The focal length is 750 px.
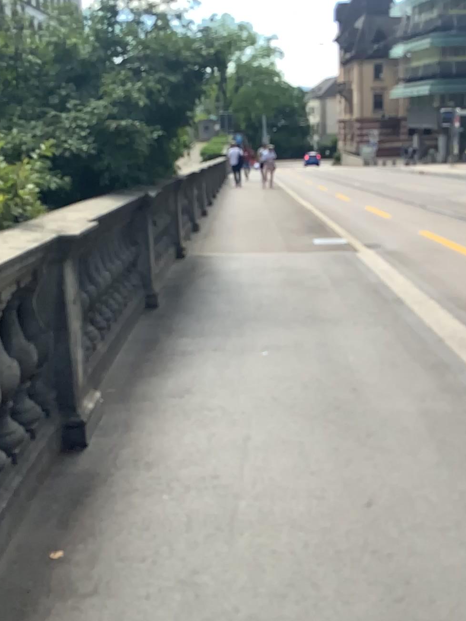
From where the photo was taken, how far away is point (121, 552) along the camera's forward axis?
8.91 feet

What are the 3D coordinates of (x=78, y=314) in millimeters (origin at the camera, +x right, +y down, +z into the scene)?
(-774, 16, 3838)

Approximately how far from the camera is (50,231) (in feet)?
11.2

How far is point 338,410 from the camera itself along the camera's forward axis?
4002 millimetres

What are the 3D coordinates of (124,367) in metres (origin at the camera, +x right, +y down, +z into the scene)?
(-0.69, 0.36, 4.87)

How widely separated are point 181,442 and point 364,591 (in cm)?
142

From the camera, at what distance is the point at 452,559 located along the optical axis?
2593 millimetres

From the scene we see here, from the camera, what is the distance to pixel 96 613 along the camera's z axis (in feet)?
7.80

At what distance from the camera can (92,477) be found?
3.33 metres

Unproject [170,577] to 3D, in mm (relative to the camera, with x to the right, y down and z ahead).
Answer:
(-202, 881, 2551)

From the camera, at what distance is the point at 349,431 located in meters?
3.72

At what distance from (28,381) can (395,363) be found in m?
2.37

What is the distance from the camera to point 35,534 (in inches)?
113

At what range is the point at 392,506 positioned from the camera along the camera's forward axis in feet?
9.75
